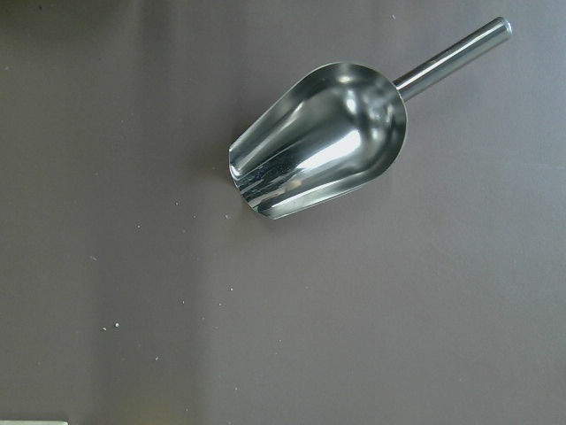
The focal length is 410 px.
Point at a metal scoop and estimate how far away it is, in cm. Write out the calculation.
Location: (318, 150)
Opposite edges: (341, 63), (402, 146)
Size in the image = sqrt((402 - 341)^2 + (146 - 63)^2) = 103 px
Real size ≈ 8.0 cm
Depth = focal length * real size / size in the image = 410 * 8.0 / 103 = 31.8 cm
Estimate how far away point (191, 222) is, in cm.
35.0
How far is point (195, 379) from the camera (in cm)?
35.3
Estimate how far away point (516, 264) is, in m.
0.362
